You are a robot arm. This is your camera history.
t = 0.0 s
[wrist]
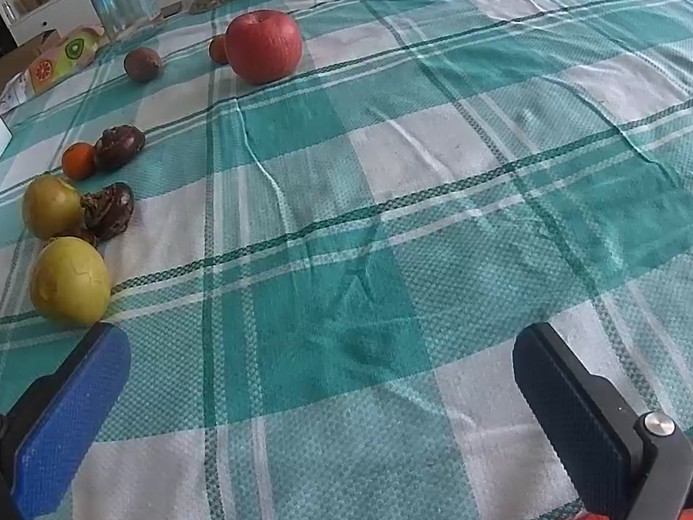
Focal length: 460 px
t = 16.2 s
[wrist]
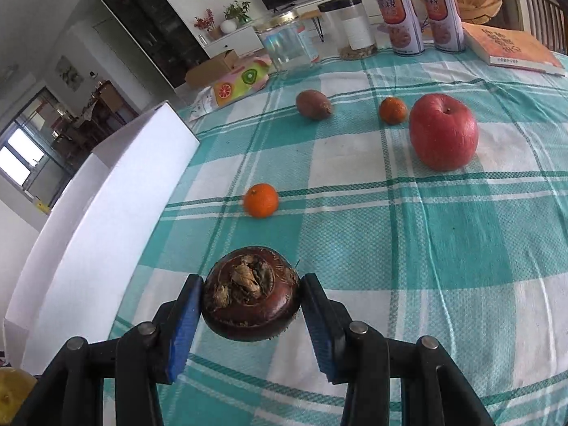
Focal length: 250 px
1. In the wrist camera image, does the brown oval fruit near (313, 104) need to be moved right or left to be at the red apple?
right
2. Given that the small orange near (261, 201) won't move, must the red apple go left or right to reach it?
left
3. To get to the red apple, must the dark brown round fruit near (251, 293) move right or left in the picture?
right
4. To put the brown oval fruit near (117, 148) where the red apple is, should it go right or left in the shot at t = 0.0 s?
right
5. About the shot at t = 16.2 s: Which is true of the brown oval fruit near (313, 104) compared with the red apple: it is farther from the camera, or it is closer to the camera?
farther
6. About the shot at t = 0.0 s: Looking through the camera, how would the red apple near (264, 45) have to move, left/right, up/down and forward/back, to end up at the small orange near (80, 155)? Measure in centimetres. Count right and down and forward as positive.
[-16, 9, -1]
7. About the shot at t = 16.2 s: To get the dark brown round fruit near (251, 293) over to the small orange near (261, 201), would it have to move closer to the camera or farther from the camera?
farther
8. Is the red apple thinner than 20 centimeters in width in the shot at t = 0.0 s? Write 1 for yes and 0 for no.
1
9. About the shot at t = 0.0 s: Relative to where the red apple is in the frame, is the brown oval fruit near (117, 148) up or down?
down
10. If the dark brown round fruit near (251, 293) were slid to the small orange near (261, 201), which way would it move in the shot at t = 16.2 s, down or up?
up
